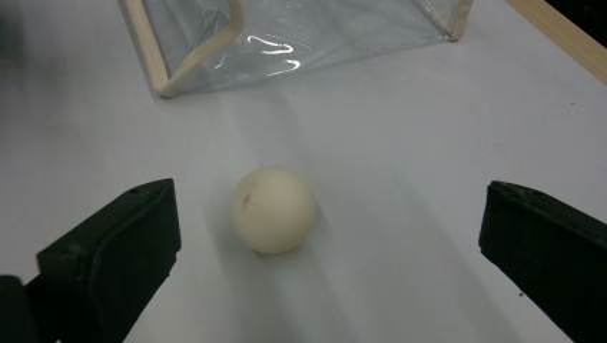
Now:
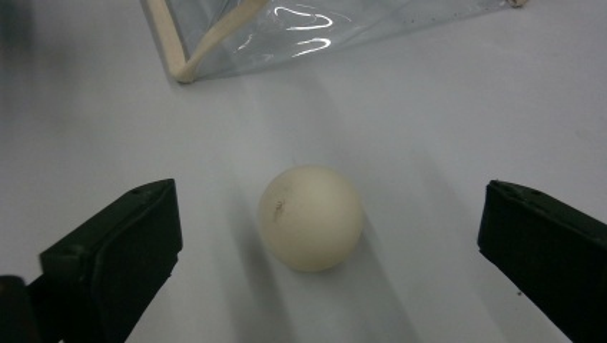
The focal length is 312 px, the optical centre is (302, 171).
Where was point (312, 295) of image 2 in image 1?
[275, 276]
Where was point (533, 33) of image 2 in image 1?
[465, 63]
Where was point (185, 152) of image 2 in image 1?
[166, 157]
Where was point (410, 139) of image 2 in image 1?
[361, 148]
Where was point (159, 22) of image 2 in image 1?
[144, 43]
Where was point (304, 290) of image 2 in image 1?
[268, 272]
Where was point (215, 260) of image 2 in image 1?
[192, 249]
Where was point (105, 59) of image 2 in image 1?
[93, 74]
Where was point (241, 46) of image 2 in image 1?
[217, 65]
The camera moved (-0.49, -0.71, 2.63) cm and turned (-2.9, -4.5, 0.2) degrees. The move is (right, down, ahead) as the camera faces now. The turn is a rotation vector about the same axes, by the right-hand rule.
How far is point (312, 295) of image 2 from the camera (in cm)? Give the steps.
In image 1: (275, 276)
Lens distortion: small
Corrected for the turn = (275, 276) rotated by (2.9, 4.5, -0.2) degrees = (300, 258)
Shift in y = 258 - 295 = -37 px
Pixels from centre = 258 - 171 = 87 px
Depth = (focal length × move down - pixels from centre × move ahead) / shift = (312 × (-0.71) - 87 × 2.63) / (-37) = (-221.52 - 228.81) / (-37) = -450.33 / (-37) = 12.2 cm
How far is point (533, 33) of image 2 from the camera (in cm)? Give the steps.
In image 1: (465, 63)
Lens distortion: small
Corrected for the turn = (465, 63) rotated by (2.9, 4.5, -0.2) degrees = (501, 39)
Shift in x = 501 - 533 = -32 px
Pixels from centre = 501 - 302 = 199 px
Depth = (focal length × move right - pixels from centre × move ahead) / shift = (312 × (-0.49) - 199 × 2.63) / (-32) = (-152.88 - 523.37) / (-32) = -676.25 / (-32) = 21.1 cm
